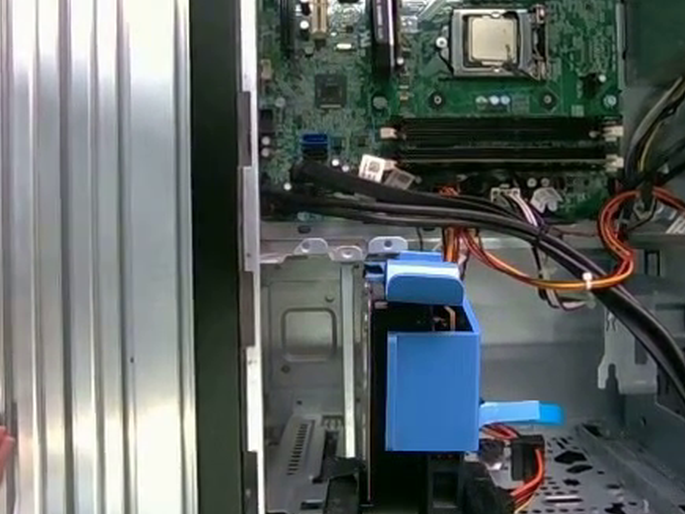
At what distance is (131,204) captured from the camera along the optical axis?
0.435 m

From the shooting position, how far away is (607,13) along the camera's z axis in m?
0.407

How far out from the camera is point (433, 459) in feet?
0.439

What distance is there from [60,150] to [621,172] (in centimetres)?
38.3

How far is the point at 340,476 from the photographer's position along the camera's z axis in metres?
0.142

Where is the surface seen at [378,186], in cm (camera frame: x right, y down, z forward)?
(2.0, -3.9, 34.3)

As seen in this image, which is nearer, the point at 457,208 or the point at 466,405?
the point at 466,405

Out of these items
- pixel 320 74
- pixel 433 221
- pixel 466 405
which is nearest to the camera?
pixel 466 405

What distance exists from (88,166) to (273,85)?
0.140m

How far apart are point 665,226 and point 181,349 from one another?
328 millimetres

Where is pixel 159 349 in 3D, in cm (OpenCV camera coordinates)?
(-12.5, 6.3, 43.7)

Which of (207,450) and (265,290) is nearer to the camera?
(207,450)

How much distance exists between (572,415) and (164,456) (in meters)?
0.285

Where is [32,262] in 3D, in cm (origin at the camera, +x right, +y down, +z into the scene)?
(-21.1, 0.3, 43.6)

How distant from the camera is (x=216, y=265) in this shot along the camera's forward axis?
0.260 meters

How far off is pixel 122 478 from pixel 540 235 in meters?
0.325

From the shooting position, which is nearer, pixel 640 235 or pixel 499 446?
pixel 499 446

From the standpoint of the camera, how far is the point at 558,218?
409 mm

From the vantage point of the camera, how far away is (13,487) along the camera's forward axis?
445mm

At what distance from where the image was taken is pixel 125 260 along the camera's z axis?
0.437 meters

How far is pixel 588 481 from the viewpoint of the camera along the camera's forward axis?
13.68 inches

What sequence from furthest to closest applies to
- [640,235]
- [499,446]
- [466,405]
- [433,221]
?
[640,235] > [433,221] > [499,446] > [466,405]

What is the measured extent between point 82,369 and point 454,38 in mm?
337
